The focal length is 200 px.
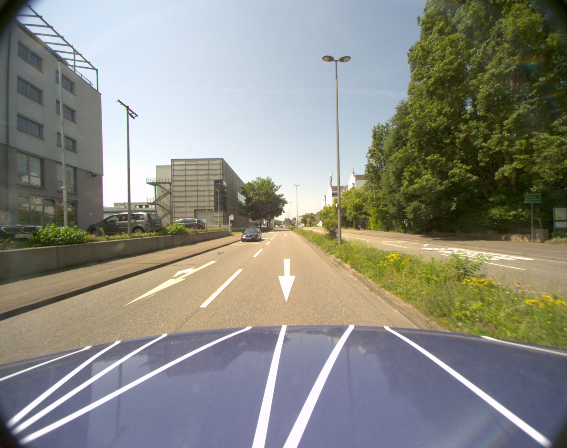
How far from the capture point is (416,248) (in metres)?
13.0

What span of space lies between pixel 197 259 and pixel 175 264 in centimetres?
162

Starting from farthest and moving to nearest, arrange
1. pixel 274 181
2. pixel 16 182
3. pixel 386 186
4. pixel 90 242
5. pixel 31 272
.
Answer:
pixel 274 181
pixel 386 186
pixel 16 182
pixel 90 242
pixel 31 272

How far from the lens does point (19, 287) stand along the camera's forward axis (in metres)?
5.54

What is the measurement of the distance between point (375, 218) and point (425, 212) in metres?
18.1

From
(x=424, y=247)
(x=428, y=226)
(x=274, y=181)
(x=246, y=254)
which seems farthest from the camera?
(x=274, y=181)

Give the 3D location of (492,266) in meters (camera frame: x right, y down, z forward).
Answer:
(8.03, 1.55, 7.71)

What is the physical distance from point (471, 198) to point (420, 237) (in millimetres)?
5692

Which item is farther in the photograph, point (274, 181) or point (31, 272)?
point (274, 181)

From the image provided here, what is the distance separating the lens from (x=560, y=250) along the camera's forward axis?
34.1ft

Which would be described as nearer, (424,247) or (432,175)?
(424,247)

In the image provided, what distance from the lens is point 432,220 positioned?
21481 millimetres

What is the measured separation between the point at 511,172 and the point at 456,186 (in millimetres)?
3150

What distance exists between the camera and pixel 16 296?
15.9 ft

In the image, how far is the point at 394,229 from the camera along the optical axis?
30.0 metres

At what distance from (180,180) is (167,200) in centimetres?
759

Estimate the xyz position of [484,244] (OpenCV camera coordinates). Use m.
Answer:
(14.02, 1.24, 13.98)

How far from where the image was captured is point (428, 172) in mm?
16392

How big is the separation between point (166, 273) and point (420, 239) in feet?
66.3

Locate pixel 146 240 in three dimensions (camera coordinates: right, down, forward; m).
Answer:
(-7.99, 0.83, 11.49)

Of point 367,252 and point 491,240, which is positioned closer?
point 367,252

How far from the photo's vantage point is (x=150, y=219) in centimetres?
1418

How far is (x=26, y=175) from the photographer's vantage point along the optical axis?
15882mm
